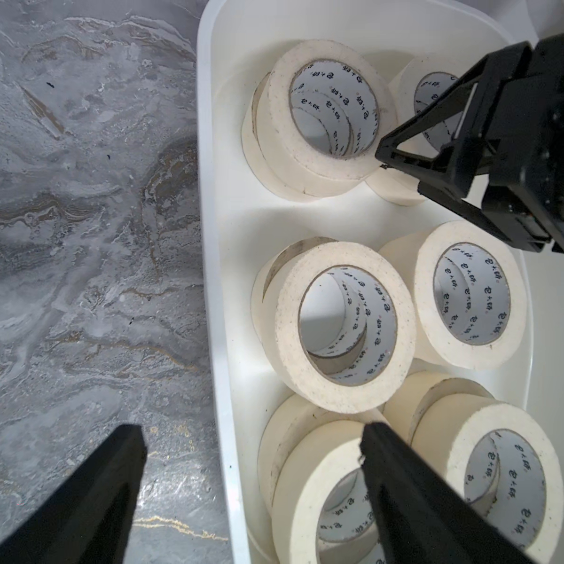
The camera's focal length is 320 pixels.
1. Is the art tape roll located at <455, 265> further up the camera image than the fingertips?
yes
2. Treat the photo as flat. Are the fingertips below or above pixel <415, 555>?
above
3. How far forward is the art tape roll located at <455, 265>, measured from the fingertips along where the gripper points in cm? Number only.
20.5
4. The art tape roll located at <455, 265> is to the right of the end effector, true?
yes
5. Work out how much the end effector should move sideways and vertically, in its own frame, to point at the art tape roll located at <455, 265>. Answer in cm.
right 19.3, down 4.7
